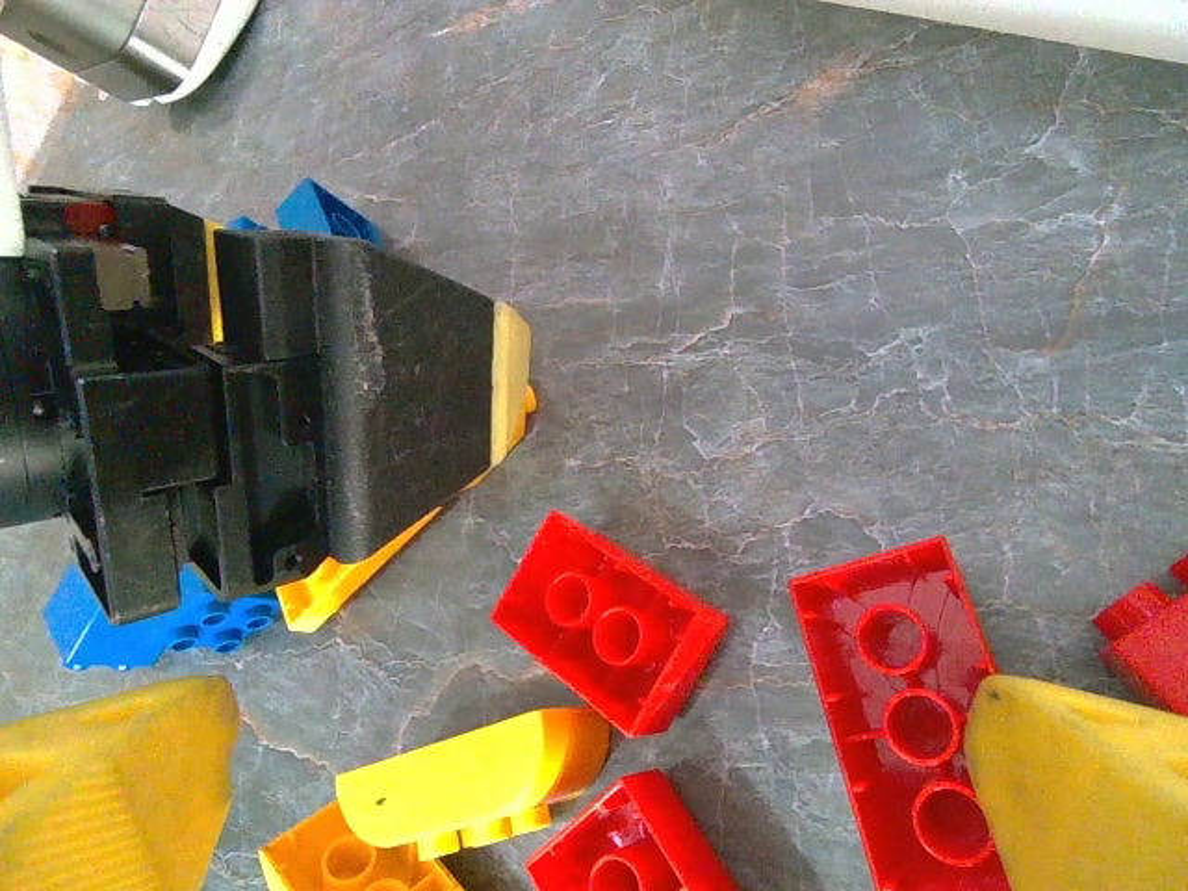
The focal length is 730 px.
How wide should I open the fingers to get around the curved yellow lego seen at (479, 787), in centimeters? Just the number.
2.5
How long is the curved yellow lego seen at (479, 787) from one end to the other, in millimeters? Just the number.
63
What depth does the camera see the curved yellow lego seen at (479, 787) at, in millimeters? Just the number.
160
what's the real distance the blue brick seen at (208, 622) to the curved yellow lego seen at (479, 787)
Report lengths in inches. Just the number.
5.1
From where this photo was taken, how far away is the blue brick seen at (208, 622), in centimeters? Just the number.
23.7
